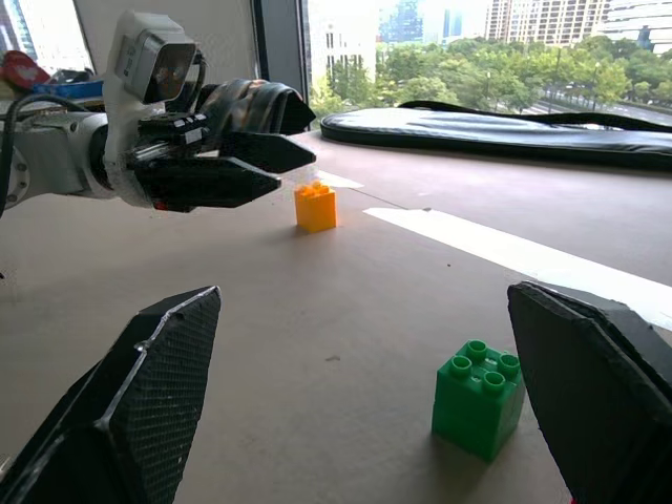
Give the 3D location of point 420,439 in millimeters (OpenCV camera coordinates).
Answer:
(44, 90, 199)

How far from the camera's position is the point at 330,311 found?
293 millimetres

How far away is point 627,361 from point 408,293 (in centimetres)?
24.5

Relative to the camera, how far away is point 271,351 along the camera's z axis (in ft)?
0.854

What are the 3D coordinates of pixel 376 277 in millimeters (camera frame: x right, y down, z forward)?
(38, 21, 329)

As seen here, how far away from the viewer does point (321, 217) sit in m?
0.411

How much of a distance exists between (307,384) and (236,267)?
0.491 feet

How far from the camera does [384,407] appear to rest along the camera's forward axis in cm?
21.6

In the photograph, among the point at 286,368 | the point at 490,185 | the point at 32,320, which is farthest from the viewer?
the point at 490,185

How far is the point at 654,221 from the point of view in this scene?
1.267ft

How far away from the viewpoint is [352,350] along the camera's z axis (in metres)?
0.257

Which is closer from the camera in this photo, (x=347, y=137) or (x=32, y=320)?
(x=32, y=320)

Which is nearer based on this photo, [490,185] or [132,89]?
[132,89]

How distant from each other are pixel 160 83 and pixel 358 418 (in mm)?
239

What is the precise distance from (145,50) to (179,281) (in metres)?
0.168

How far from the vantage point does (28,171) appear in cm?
29.9

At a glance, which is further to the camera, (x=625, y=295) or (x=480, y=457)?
(x=625, y=295)

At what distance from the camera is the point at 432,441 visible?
0.197 meters

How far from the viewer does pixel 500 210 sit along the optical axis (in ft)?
1.406

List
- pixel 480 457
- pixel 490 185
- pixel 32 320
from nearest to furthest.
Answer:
1. pixel 480 457
2. pixel 32 320
3. pixel 490 185

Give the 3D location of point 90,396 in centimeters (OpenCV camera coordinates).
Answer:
(-3.4, 2.1, 6.0)

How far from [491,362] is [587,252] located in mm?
212

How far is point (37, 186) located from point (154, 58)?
138 millimetres
